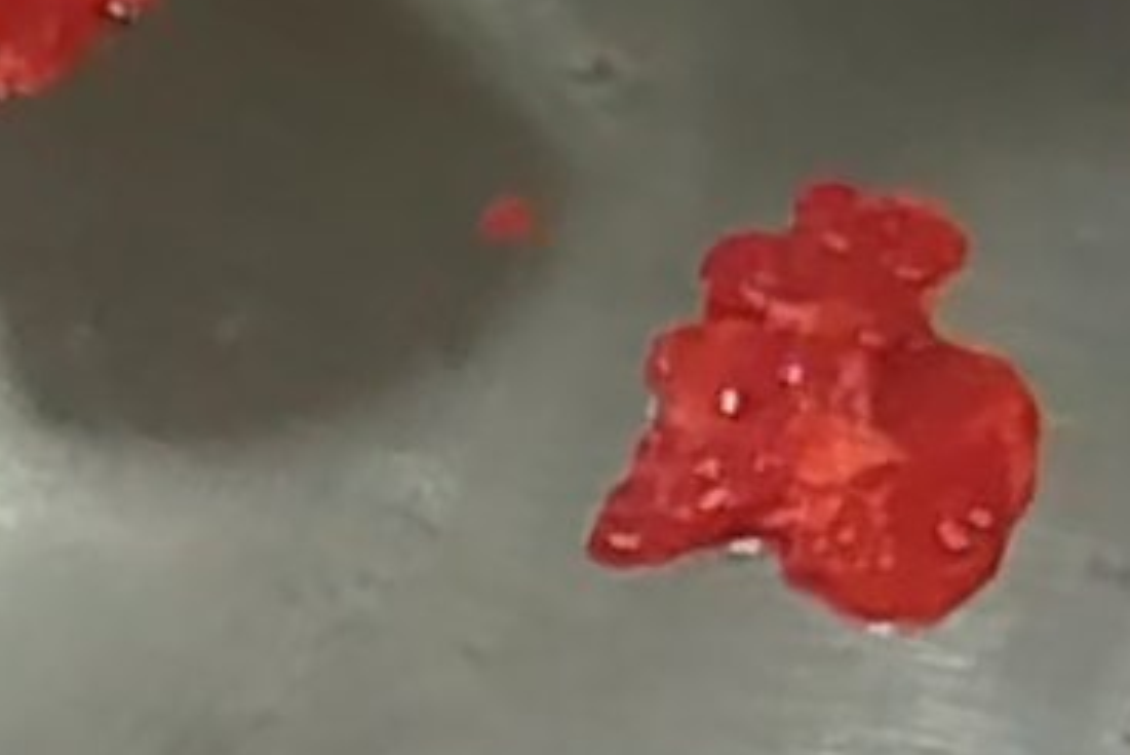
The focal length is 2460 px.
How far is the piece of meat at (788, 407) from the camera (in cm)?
76.5
